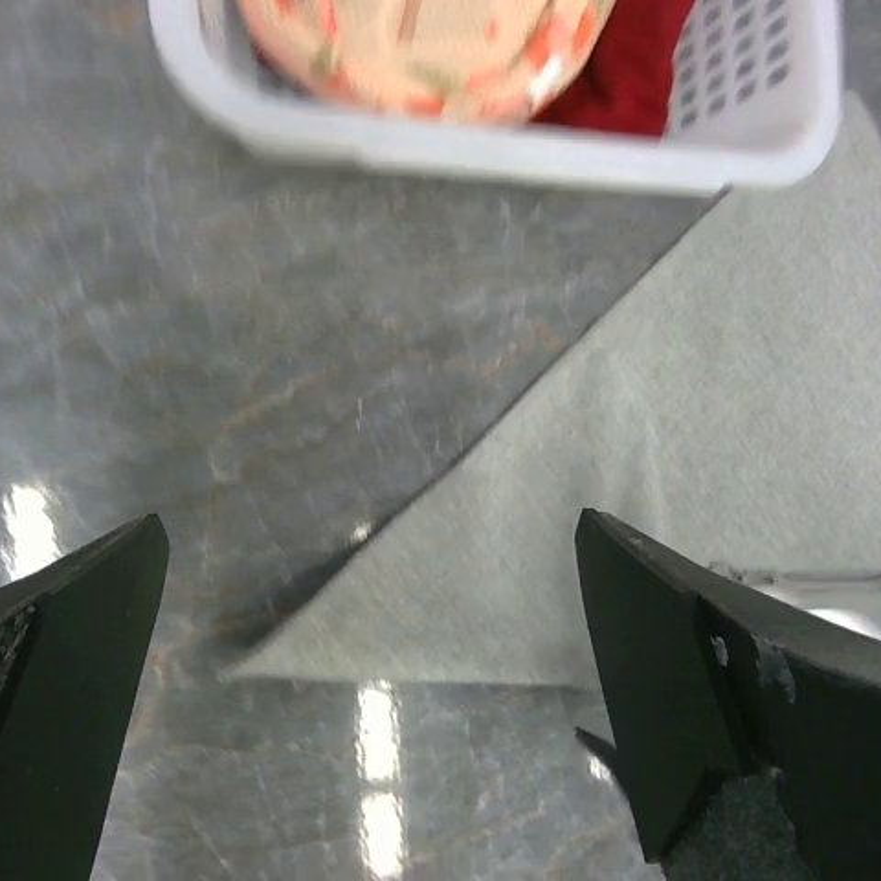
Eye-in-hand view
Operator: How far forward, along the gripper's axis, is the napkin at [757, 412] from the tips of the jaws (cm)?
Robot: 18.6 centimetres.
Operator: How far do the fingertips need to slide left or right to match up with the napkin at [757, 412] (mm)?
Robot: Estimate: 214 millimetres to the right.
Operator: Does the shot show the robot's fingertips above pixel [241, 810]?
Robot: Yes.
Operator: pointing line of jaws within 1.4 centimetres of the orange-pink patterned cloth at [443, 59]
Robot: No.
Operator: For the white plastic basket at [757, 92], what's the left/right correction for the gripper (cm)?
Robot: 16.4 centimetres to the right to line up with the white plastic basket at [757, 92].
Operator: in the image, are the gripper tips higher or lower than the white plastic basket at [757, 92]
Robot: The gripper tips are lower in the image.
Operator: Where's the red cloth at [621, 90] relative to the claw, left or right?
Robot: Easy: right.
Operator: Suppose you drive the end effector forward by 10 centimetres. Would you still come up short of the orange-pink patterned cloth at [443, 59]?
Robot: Yes.
